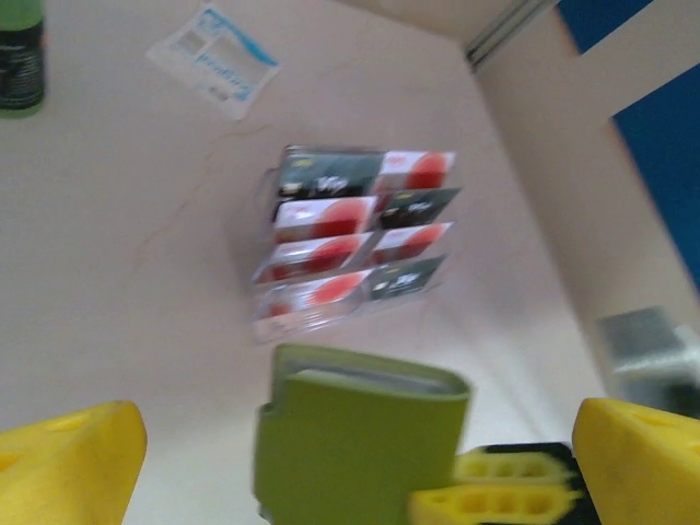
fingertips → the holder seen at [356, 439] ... 9.2 centimeters
